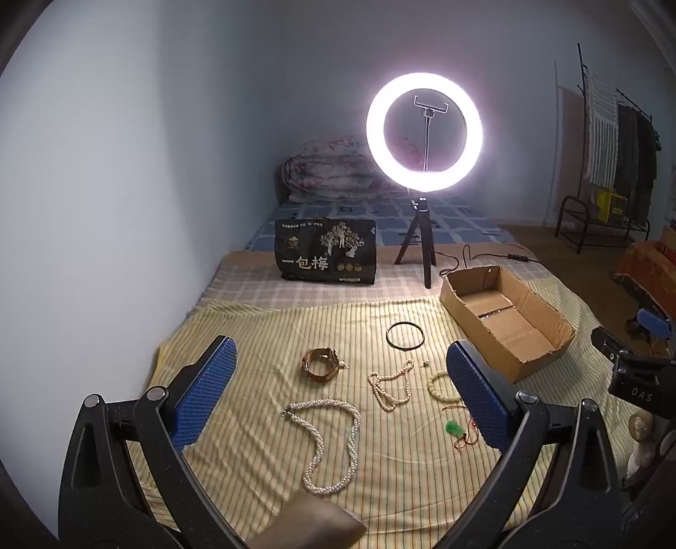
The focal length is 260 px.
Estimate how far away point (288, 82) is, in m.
1.388
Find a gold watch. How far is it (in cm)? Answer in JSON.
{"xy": [320, 362], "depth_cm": 40.1}
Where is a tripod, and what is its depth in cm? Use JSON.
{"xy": [424, 236], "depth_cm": 57.3}
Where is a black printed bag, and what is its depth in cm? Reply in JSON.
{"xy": [325, 253], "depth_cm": 58.8}
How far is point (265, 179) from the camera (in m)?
1.087
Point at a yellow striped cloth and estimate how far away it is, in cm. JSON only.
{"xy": [253, 338], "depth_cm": 44.5}
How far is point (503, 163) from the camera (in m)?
1.618
